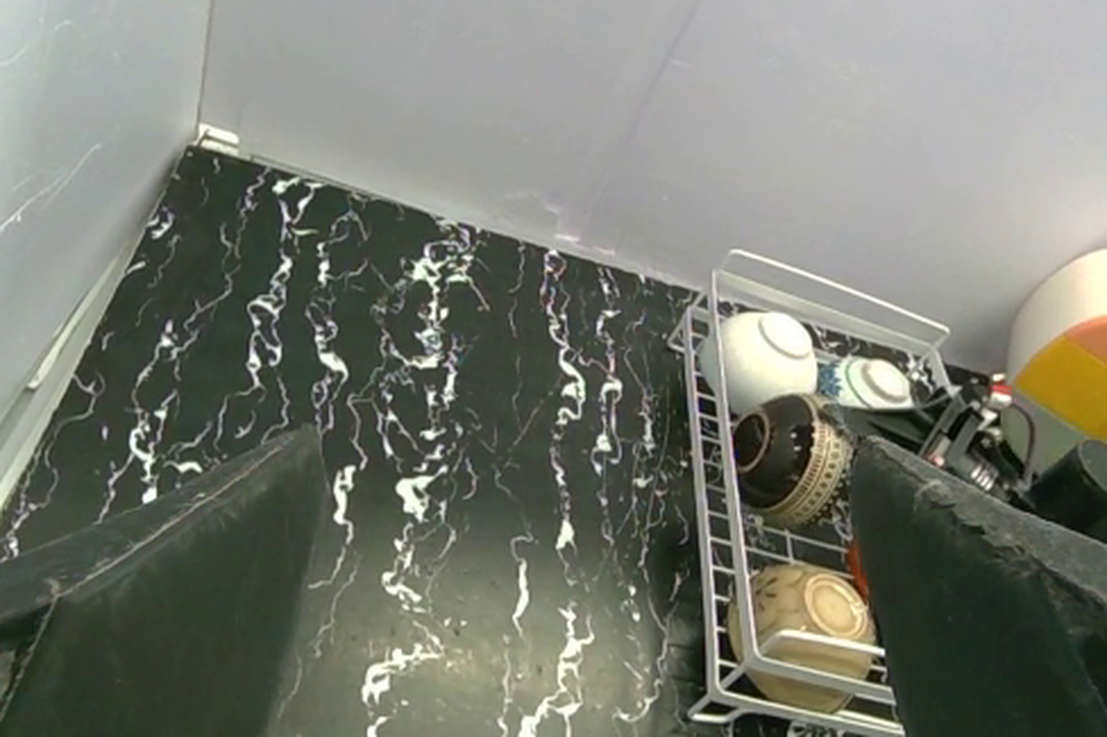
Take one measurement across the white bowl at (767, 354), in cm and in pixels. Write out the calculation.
True size ≈ 8.4 cm
Opposite edges: (724, 366), (813, 347)
Apparent size = √((813 − 724)² + (366 − 347)²) = 91 px
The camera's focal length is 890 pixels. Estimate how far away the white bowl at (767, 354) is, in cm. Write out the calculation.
Distance from the camera = focal length × true size / apparent size = 890 × 8.4 / 91 = 82.2 cm
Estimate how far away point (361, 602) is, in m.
0.610
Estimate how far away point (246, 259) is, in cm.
78.1
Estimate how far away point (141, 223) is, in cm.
76.0
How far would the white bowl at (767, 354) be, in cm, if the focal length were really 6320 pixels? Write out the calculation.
Distance from the camera = focal length × true size / apparent size = 6320 × 8.4 / 91 = 583.4 cm
